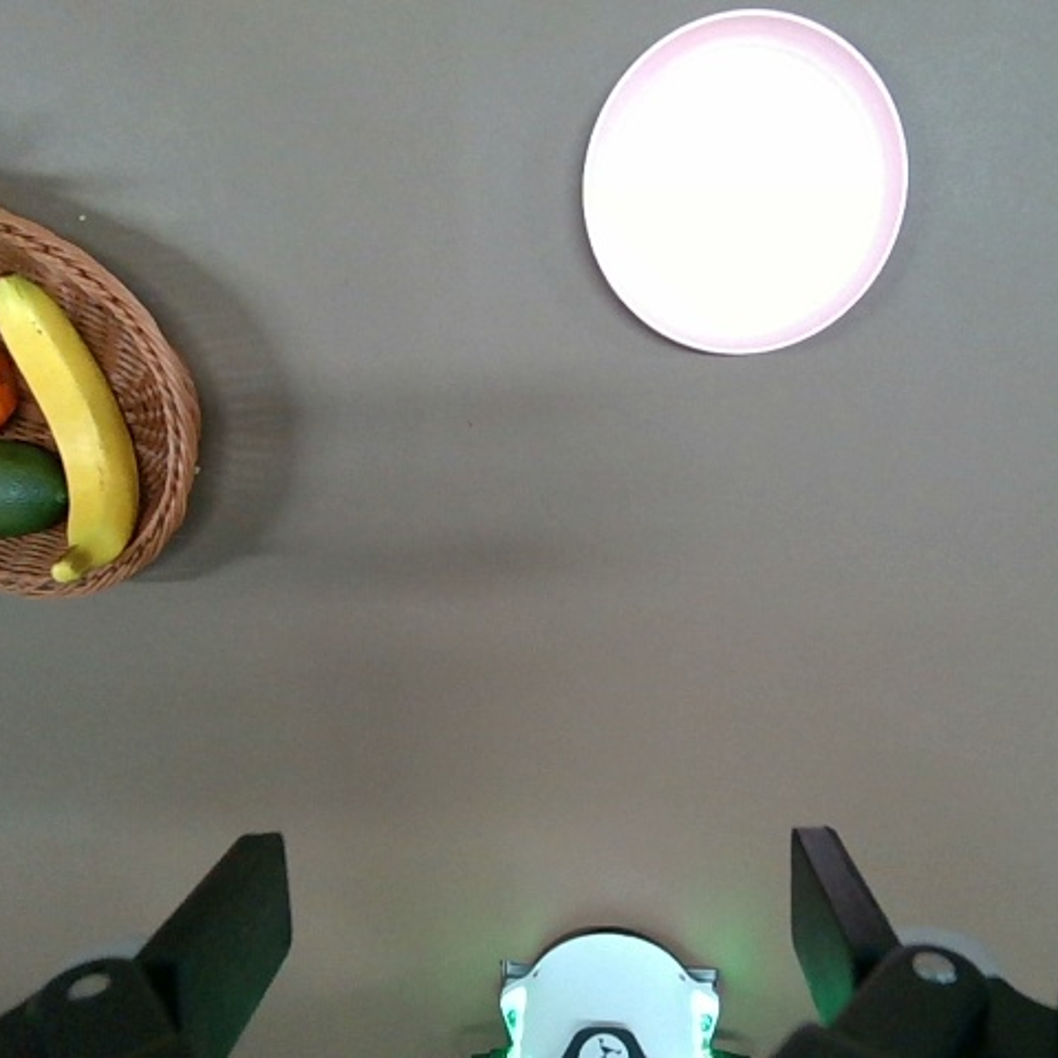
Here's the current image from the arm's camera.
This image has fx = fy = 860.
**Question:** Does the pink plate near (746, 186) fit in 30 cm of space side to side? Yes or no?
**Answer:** yes

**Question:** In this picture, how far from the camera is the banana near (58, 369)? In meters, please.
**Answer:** approx. 0.538 m

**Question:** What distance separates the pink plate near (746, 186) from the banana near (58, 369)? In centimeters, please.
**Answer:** approx. 45.0 cm

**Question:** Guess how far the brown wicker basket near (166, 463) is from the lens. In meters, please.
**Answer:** approx. 0.593 m

